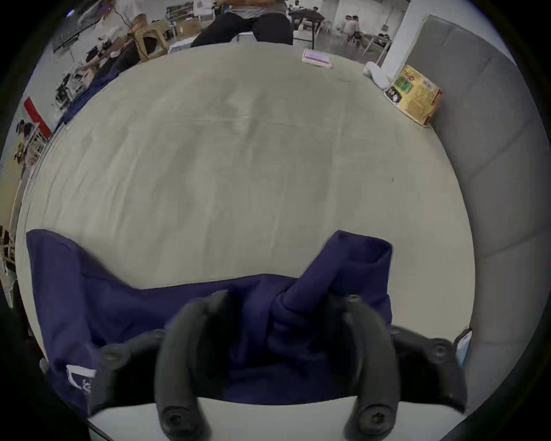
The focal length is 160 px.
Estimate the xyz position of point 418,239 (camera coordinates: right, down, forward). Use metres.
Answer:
(0.153, 0.020, 0.131)

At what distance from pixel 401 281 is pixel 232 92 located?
0.304 m

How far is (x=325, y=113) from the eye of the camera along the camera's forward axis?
0.579 feet

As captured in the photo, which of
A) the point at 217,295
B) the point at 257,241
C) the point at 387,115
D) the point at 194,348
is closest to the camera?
the point at 194,348

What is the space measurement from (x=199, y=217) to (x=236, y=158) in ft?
0.205

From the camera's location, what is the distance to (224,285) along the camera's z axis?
0.104 metres

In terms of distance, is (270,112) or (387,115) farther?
(387,115)

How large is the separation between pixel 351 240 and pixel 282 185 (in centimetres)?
7.1

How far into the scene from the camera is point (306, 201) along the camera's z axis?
13.1 cm

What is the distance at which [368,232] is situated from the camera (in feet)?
0.419

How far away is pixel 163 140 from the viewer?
0.464 feet

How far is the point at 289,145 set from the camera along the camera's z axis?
0.149 metres

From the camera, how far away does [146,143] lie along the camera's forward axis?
13.9 cm

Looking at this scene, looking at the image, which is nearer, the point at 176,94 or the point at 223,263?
the point at 223,263

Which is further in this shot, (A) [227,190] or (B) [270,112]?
(B) [270,112]

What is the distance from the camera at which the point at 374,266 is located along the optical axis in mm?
111

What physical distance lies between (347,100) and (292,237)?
0.797 feet

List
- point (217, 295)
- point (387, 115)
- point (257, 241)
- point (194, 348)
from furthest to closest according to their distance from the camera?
point (387, 115) > point (257, 241) > point (217, 295) > point (194, 348)

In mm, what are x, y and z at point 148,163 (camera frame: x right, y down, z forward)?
(-133, -60, 131)

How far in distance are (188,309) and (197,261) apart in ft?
0.136

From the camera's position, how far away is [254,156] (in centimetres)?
14.1

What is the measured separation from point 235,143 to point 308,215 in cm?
9.7

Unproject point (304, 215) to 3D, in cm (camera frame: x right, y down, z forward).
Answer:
(2.3, -0.4, 12.7)
